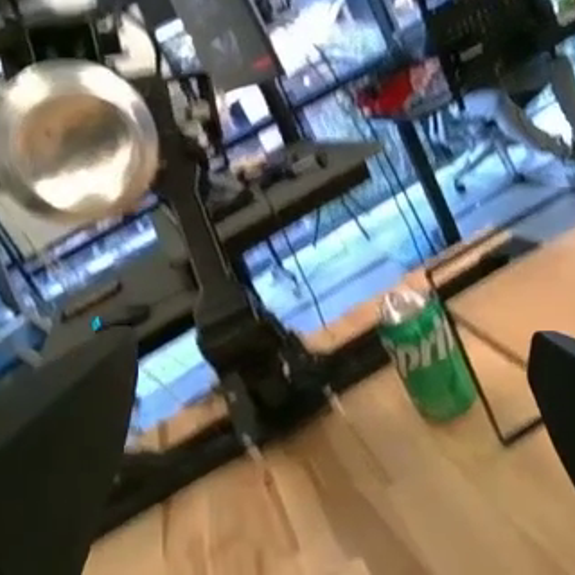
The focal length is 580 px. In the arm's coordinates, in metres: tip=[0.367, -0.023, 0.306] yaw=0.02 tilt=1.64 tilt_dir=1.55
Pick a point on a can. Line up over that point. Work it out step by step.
Can: pixel (415, 331)
Where the gripper would land: below the picture
Offset right in the picture ≈ 0.016 m
Offset up in the picture ≈ 0.381 m
Picture right, in the arm's axes = (cos(yaw), sin(yaw)) = (cos(0.02), sin(0.02)) = (1.000, 0.020)
Picture up, in the arm's axes = (-sin(yaw), cos(yaw)) = (-0.020, 1.000)
Move = offset right × picture right + offset up × picture up = 0.016 × (1.000, 0.020) + 0.381 × (-0.020, 1.000) = (0.008, 0.381) m
Goal = tip + move = (0.367, -0.023) + (0.008, 0.381) = (0.375, 0.358) m
Distance to move = √(0.008² + 0.381²) = 0.381 m
Already lined up (within 0.02 m)? 0.381 ≥ 0.02, so no
